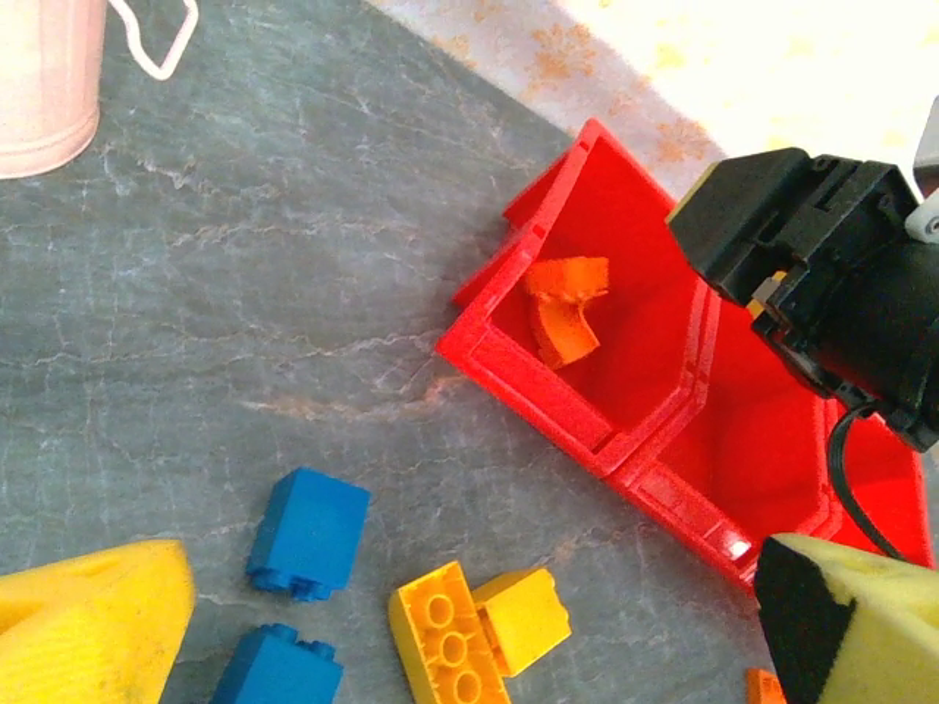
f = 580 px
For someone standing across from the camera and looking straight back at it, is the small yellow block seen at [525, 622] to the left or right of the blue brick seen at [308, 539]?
left

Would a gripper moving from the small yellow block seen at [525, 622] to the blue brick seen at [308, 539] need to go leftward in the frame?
yes

